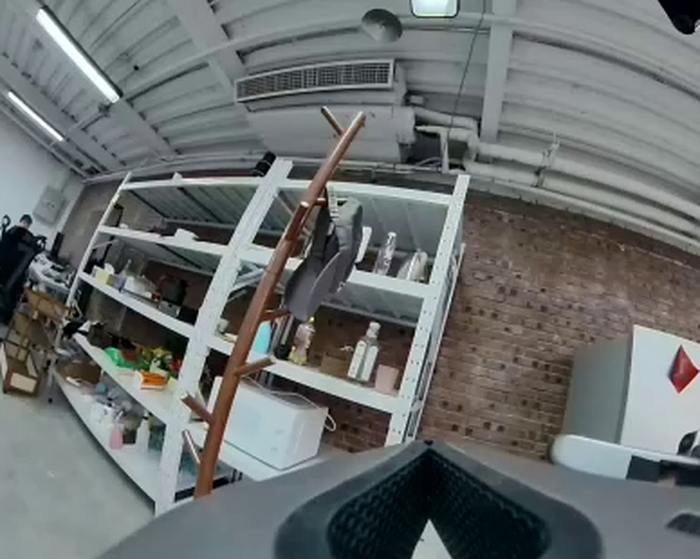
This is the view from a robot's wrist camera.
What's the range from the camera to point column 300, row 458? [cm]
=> Roughly 106.0 cm
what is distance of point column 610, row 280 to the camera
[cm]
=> Roughly 128.2 cm
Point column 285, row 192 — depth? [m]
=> Roughly 1.576 m
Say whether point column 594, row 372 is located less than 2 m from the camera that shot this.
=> Yes
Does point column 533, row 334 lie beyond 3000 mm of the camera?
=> No
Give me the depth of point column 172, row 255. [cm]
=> Roughly 209.1 cm
